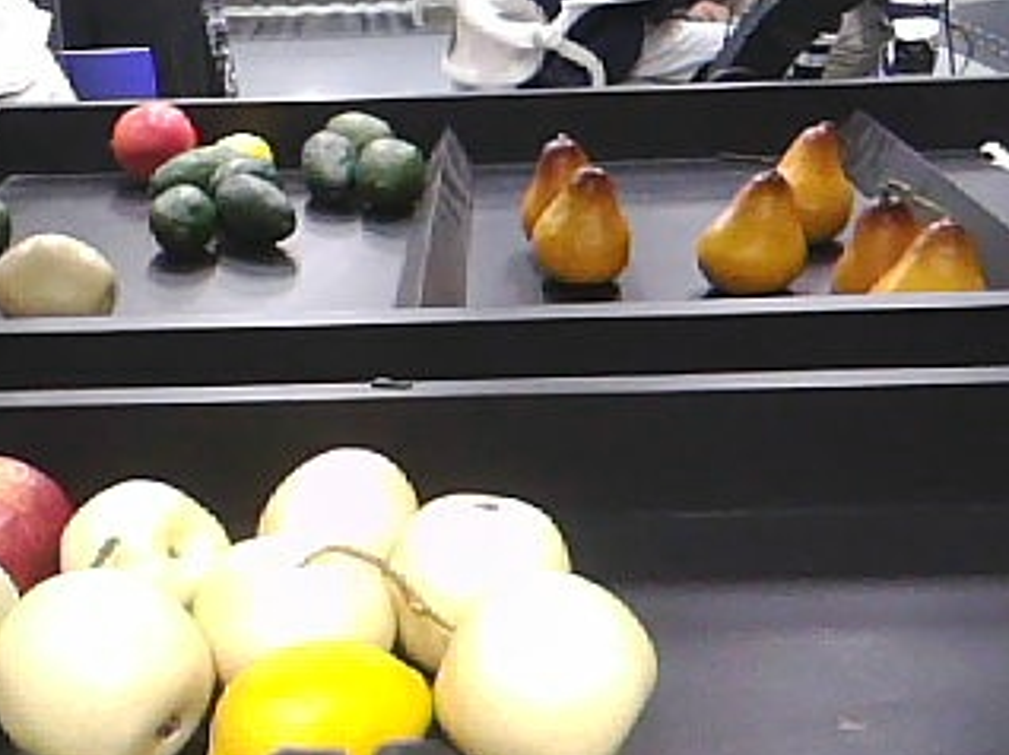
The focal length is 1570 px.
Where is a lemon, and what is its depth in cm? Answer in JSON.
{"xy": [344, 696], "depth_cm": 57.6}
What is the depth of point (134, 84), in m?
2.220
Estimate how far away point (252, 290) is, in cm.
122.6
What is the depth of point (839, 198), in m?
1.246
